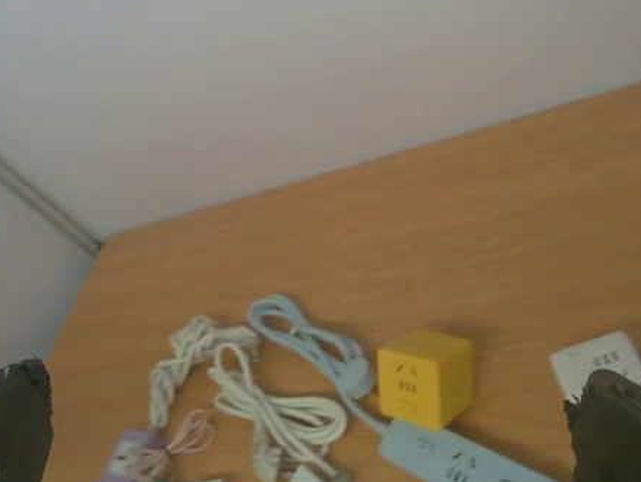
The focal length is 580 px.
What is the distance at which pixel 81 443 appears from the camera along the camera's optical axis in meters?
0.742

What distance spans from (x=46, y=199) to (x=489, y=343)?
802 mm

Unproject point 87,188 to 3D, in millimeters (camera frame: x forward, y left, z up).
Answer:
(963, 397, 89)

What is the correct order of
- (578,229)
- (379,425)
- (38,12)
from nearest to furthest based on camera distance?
1. (379,425)
2. (578,229)
3. (38,12)

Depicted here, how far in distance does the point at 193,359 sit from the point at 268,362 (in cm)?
9.5

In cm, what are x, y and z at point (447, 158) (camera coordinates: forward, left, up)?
(71.5, -15.8, 10.2)

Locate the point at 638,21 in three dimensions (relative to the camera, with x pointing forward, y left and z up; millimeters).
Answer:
(585, -332, 228)

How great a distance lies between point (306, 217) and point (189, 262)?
205 mm

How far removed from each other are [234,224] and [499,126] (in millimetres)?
401

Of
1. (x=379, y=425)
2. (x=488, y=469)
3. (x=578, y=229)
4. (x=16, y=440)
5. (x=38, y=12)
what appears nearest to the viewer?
(x=16, y=440)

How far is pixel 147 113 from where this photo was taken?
0.800 metres

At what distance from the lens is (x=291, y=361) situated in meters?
0.647

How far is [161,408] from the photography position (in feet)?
2.230

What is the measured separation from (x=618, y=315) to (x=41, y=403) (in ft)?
1.636

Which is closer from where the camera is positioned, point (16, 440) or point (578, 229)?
point (16, 440)

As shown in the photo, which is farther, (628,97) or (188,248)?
(188,248)

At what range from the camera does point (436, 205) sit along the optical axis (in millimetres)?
676

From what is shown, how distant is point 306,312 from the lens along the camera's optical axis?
0.680 meters

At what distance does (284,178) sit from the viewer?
0.863 meters

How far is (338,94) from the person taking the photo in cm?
72.2

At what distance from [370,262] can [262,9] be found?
317 millimetres

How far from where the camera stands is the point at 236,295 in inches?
30.03
